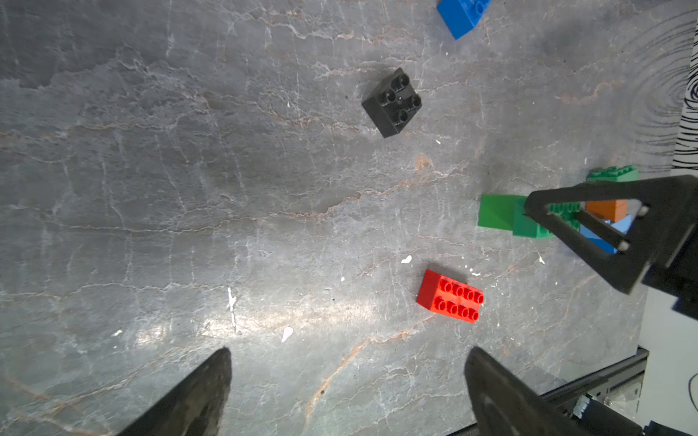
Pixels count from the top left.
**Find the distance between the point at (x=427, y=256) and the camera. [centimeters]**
around 23.2 centimeters

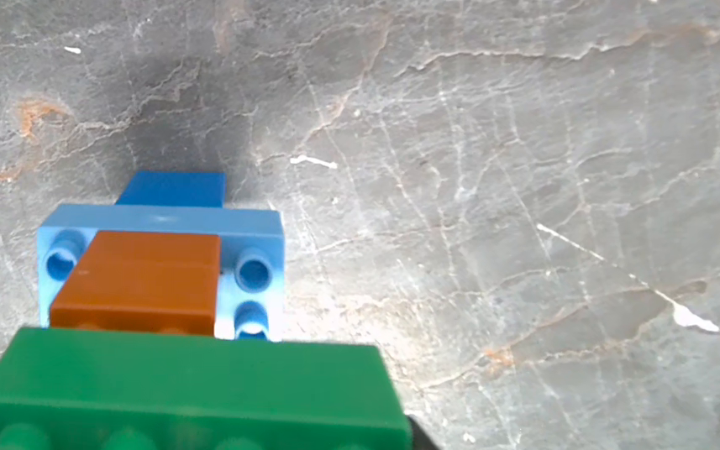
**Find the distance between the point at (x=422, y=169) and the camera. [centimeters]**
around 20.7 centimeters

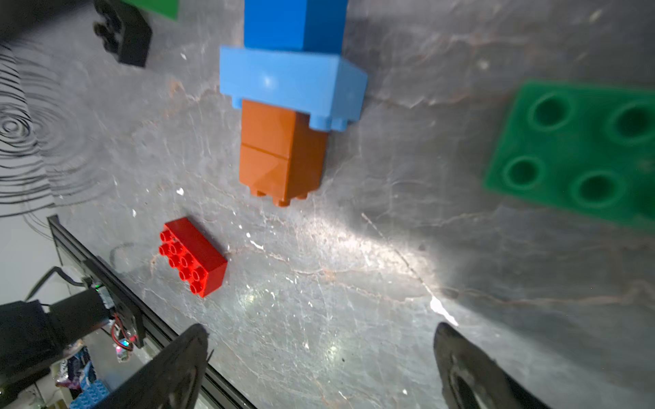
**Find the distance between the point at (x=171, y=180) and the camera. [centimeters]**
around 21.6 centimeters

